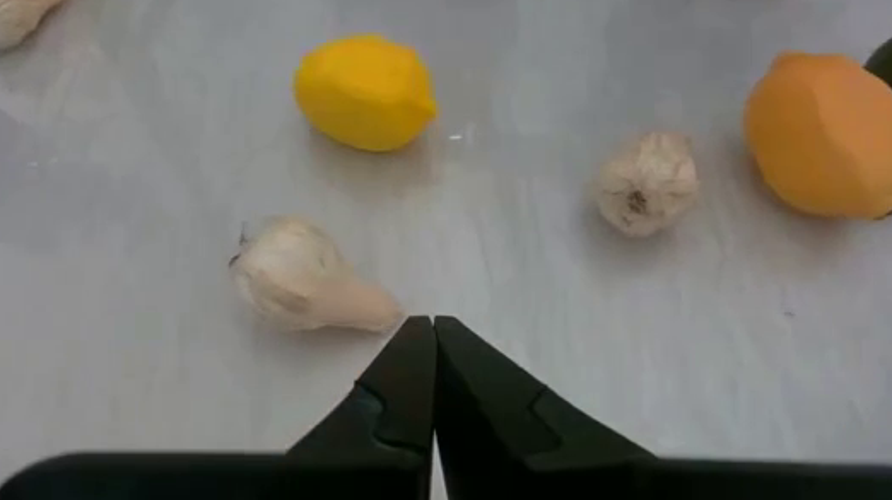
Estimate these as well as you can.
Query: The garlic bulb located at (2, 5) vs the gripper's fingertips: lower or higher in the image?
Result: In the image, the garlic bulb located at (2, 5) appears higher than the gripper's fingertips.
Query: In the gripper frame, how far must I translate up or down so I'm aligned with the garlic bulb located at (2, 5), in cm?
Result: The up/down offset of the garlic bulb located at (2, 5) from the tool axis, in the gripper frame, is 7.0 cm up.
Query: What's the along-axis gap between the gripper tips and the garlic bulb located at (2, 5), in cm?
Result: The garlic bulb located at (2, 5) is 23.2 cm ahead.
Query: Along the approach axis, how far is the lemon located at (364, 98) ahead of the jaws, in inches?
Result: The lemon located at (364, 98): 5.9 in.
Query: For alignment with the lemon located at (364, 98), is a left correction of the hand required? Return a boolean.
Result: true
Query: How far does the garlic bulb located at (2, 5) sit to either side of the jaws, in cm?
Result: Roughly 22.1 cm to the left.
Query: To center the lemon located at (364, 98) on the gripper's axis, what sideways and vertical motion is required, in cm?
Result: The alignment correction needed for the lemon located at (364, 98) in the gripper's own frame is 2.0 cm to the left and 2.9 cm up.
